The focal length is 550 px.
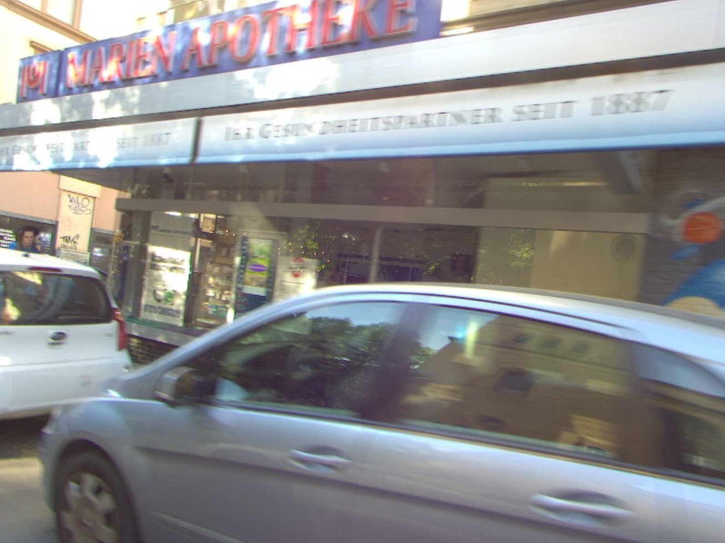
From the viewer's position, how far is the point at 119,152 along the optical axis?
627cm

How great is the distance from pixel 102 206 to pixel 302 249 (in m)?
18.9

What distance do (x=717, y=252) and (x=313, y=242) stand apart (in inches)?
176

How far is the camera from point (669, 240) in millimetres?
4555

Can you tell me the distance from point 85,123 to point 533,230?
17.5 feet

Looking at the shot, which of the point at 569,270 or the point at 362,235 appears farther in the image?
the point at 362,235

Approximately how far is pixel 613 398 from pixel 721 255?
2301 mm

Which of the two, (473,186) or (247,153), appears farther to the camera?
(473,186)

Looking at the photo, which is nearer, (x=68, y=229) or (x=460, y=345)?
(x=460, y=345)

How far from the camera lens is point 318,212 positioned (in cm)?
637

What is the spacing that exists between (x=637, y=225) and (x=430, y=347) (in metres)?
3.26

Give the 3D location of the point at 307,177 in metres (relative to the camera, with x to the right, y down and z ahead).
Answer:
(-0.69, -1.15, 7.10)

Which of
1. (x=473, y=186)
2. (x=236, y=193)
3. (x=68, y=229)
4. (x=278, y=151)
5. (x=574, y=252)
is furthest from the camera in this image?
(x=68, y=229)

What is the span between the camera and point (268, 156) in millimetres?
4968

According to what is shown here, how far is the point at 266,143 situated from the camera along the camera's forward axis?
5.03 m

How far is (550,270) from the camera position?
5.74 metres

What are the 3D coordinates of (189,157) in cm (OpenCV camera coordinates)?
(-172, -108, 563)

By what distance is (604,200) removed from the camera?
216 inches

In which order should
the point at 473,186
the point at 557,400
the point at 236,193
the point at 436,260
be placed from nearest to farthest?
1. the point at 557,400
2. the point at 473,186
3. the point at 236,193
4. the point at 436,260

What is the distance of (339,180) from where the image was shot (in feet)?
25.9

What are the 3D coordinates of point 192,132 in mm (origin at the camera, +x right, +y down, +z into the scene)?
(-1695, -1335, 5659)

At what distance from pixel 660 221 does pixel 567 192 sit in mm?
1259

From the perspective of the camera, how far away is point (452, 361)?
2.13 meters
